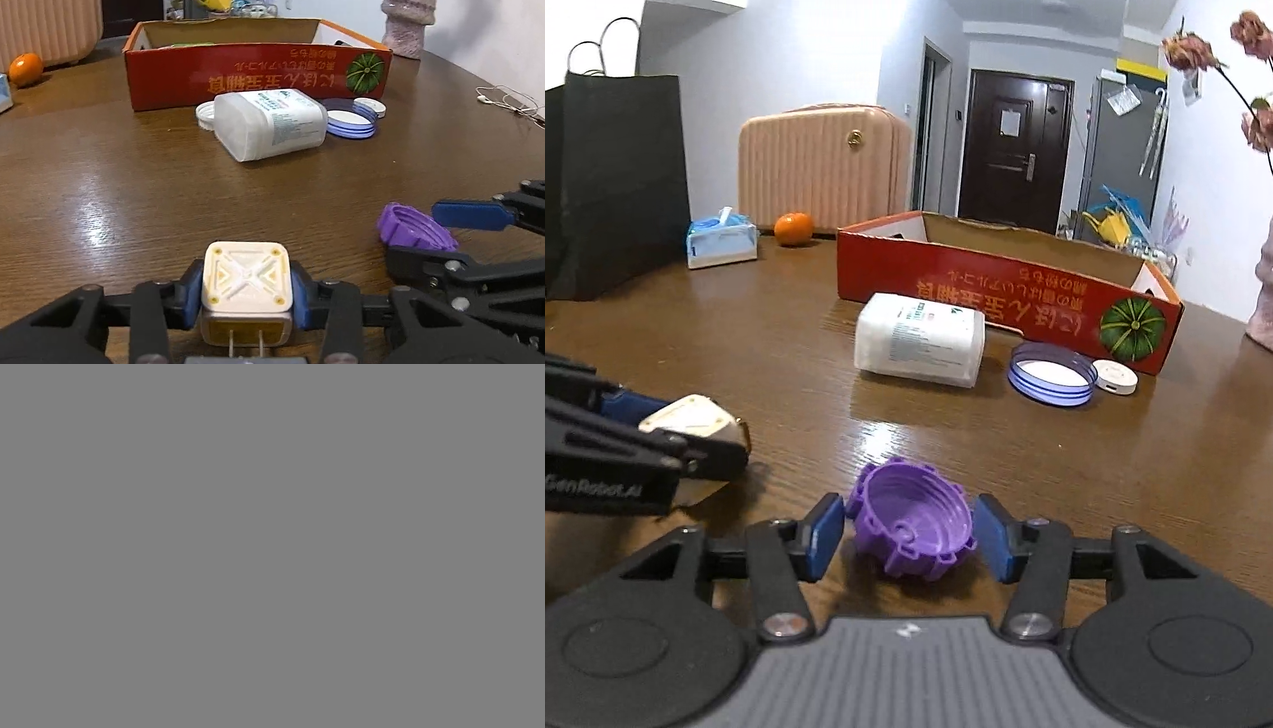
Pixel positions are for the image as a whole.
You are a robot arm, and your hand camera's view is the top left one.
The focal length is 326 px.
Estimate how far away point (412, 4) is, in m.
0.551
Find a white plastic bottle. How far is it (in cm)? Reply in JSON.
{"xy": [271, 125], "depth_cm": 23.9}
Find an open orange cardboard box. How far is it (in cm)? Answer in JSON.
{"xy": [250, 71], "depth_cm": 33.3}
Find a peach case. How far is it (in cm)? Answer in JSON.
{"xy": [27, 5], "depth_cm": 39.8}
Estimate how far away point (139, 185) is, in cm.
23.2
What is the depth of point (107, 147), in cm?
27.3
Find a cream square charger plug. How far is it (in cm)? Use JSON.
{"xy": [247, 282], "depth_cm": 12.6}
